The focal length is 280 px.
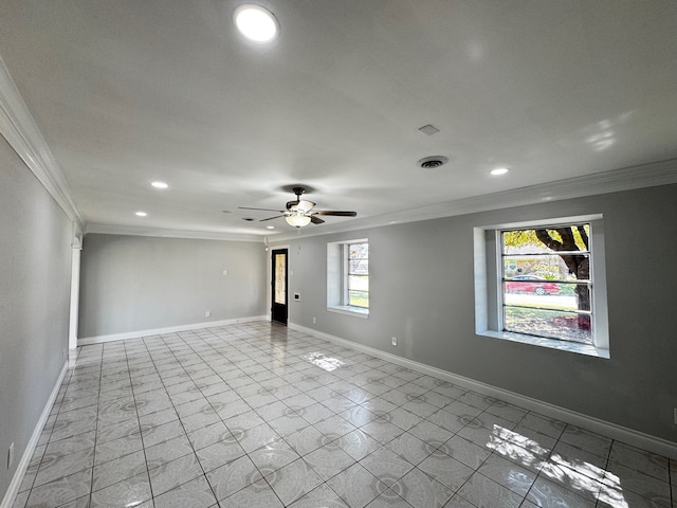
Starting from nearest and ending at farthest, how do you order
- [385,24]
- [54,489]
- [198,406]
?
[385,24] < [54,489] < [198,406]

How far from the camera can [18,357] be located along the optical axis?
2.01 m

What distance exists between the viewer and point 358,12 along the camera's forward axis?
3.19 ft

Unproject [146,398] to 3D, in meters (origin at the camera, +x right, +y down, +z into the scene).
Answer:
(-2.29, 1.72, 3.33)

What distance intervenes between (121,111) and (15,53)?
0.44 metres

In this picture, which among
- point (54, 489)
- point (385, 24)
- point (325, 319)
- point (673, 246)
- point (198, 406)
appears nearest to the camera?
point (385, 24)

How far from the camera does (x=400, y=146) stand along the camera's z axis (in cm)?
204

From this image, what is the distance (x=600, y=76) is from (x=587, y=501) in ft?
8.54

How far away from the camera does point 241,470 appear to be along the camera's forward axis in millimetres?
2146

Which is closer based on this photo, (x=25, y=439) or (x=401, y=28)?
(x=401, y=28)

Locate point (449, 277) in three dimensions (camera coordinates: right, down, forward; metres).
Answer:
(1.53, 0.33, 3.87)

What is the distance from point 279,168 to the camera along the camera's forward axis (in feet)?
8.15

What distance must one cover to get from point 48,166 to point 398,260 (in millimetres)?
4151

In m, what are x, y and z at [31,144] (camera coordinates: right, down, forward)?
(-2.10, -0.75, 1.91)

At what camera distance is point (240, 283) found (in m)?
7.66

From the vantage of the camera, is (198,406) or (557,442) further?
(198,406)

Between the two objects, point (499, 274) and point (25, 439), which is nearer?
point (25, 439)

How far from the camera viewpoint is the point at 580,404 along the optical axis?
2.78m

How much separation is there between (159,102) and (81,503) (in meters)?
2.59

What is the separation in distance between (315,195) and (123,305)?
536 centimetres

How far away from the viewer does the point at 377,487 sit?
1989 mm

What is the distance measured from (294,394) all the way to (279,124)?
3.05 m

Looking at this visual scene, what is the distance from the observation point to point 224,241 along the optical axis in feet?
24.4
